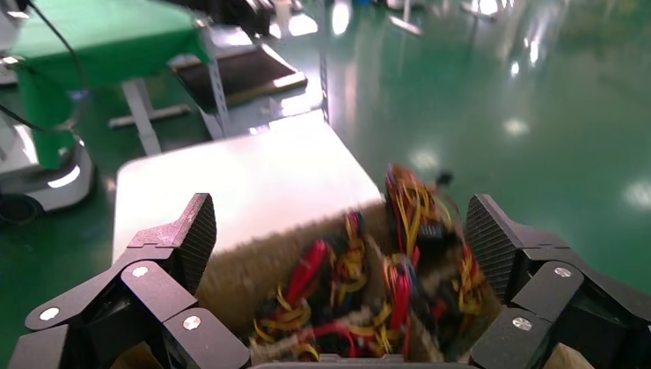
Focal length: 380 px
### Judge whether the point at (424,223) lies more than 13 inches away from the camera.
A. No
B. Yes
B. Yes

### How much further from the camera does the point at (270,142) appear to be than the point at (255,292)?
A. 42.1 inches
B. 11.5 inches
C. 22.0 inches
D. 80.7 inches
C. 22.0 inches

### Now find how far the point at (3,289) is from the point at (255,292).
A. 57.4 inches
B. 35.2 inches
A. 57.4 inches

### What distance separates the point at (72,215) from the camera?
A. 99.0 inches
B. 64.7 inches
B. 64.7 inches

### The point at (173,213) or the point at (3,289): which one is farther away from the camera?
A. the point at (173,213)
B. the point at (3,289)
B. the point at (3,289)

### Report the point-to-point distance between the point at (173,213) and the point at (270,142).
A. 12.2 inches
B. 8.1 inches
A. 12.2 inches

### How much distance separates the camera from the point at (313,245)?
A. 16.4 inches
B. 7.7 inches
A. 16.4 inches

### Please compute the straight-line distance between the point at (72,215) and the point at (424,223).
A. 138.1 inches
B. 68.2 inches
B. 68.2 inches

